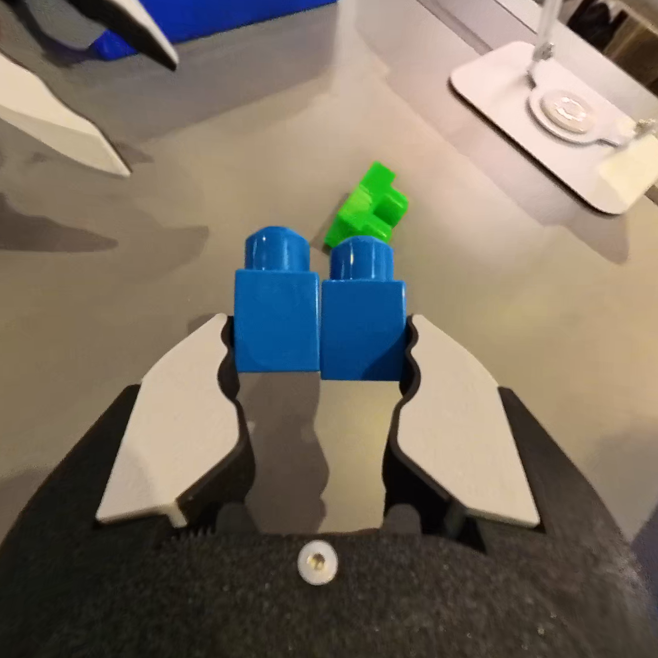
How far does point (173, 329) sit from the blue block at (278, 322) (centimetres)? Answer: 11.1 centimetres
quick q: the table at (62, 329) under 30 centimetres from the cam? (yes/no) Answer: Yes
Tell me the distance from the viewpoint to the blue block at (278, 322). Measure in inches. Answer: 4.6 inches
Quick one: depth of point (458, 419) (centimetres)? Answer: 7.9 centimetres
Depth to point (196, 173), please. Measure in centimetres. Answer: 24.6 centimetres
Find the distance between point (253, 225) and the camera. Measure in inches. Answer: 9.4 inches
